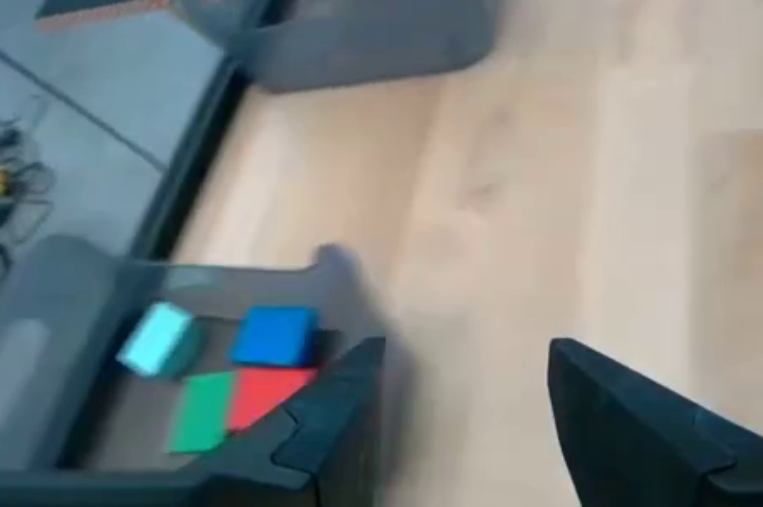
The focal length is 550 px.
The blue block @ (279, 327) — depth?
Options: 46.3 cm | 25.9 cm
25.9 cm

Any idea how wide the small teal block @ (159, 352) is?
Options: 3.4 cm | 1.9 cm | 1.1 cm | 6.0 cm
3.4 cm

